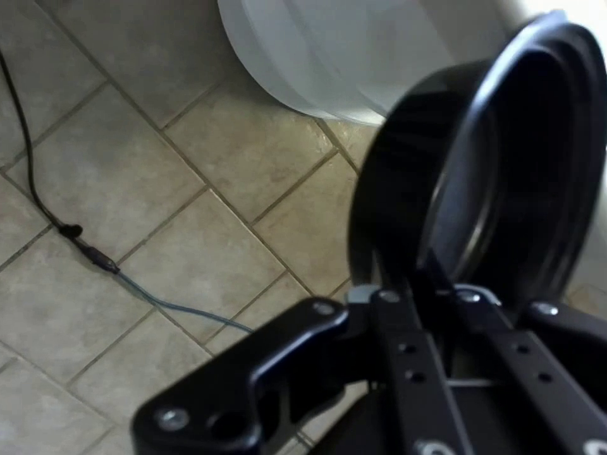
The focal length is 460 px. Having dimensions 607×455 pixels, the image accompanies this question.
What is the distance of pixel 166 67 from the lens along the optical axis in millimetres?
1025

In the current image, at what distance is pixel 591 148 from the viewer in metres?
0.219

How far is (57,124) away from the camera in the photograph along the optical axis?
100.2cm

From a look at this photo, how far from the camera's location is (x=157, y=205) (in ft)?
3.605

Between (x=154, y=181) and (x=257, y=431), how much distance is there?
1.059 metres

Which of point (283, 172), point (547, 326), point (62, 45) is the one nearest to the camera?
point (547, 326)

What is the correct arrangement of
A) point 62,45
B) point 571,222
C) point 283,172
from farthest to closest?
1. point 283,172
2. point 62,45
3. point 571,222

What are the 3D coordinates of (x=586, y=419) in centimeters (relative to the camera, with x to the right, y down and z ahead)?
(4.6, 3.1, 7.3)

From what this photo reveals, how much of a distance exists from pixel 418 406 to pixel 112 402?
4.278 ft

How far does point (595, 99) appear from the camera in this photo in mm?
206

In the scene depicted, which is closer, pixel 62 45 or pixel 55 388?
pixel 62 45

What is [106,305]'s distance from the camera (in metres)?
1.131

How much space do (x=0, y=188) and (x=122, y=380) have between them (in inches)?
21.23

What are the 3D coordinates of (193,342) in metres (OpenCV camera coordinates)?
(-0.284, 0.298, 1.211)

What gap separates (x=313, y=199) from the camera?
3.915ft

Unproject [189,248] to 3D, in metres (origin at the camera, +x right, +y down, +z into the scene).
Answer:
(-0.279, 0.052, 1.144)

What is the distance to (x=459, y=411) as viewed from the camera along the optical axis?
8.6 centimetres

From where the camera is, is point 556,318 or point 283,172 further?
point 283,172

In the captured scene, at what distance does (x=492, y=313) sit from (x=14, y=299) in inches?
47.17

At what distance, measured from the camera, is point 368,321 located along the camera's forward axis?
122mm

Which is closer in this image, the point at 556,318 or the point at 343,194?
the point at 556,318

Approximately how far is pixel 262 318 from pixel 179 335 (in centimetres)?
21.5

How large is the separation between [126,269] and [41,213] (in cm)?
21.8
